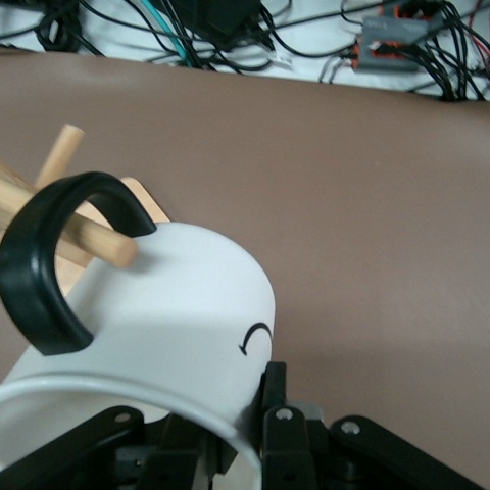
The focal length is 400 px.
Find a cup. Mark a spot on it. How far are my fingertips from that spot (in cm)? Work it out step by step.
Where the fingertips would meet: pixel (258, 399), depth ~ 16.4 cm
Cup: pixel (167, 334), depth ~ 12.6 cm
Forward = object depth - fingertip depth = 12.6 - 16.4 = -3.8 cm
Right of the fingertips ~ -2.6 cm
Down from the fingertips ~ -3.5 cm
Total distance = sqrt(forward**2 + right**2 + down**2) = sqrt((-3.8)**2 + (-2.6)**2 + (-3.5)**2) = 5.8 cm
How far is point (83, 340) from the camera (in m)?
0.116
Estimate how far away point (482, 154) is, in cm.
55.6
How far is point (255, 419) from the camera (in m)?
0.124
